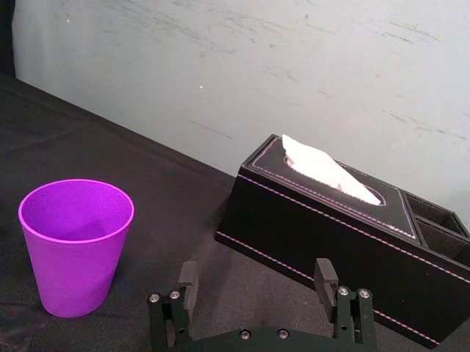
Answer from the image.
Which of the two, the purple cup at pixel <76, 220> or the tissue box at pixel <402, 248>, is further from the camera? the tissue box
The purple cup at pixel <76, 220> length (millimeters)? 93 mm
